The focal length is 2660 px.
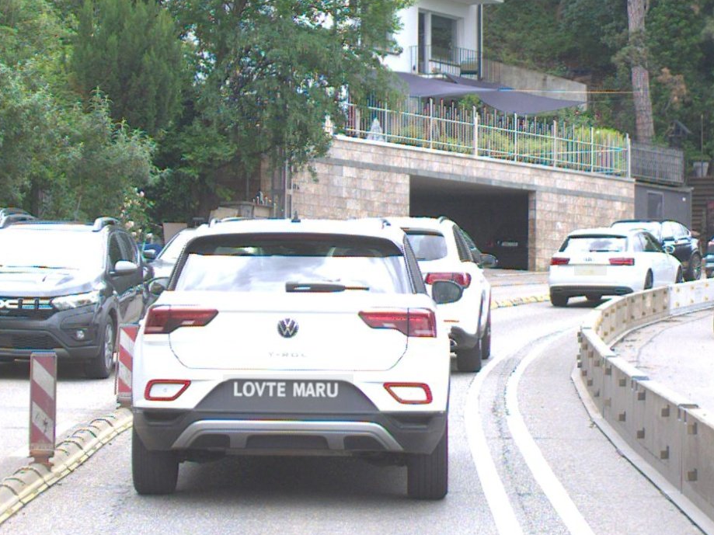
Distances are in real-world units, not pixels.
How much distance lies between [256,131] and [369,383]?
4379 centimetres

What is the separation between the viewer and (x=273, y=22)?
59.0m

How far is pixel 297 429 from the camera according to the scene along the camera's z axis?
45.2 ft

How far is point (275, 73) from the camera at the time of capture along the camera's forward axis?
2358 inches

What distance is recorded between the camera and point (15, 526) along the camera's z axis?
43.0 ft

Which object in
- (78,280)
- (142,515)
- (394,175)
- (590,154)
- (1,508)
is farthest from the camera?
(590,154)

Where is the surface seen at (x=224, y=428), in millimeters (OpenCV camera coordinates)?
(-685, 824, 13750)

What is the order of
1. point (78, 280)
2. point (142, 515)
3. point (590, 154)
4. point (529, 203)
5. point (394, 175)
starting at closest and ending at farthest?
1. point (142, 515)
2. point (78, 280)
3. point (394, 175)
4. point (590, 154)
5. point (529, 203)

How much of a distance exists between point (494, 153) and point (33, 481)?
210ft

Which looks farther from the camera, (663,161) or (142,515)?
(663,161)

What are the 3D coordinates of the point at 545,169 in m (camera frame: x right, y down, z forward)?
(5.01, -2.59, 70.72)

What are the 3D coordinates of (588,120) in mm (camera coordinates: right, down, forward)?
(6823, -4291, 78497)

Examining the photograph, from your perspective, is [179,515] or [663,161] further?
[663,161]

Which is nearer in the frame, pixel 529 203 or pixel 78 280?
pixel 78 280

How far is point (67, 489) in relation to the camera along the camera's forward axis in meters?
15.0

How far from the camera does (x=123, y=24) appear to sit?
51.1 m

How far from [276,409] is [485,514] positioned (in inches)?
54.2

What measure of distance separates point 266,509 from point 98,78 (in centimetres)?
3608

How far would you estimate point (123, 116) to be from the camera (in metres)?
47.8

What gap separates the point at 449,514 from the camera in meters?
14.3

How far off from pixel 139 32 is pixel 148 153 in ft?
11.3

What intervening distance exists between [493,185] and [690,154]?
8946 millimetres

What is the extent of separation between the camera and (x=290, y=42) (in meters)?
56.6
